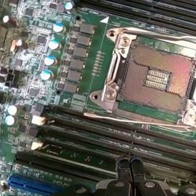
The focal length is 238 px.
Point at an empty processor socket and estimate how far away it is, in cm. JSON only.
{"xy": [155, 78], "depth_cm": 20.3}
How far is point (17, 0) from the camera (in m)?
0.21
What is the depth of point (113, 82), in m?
0.20
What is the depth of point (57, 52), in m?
0.21
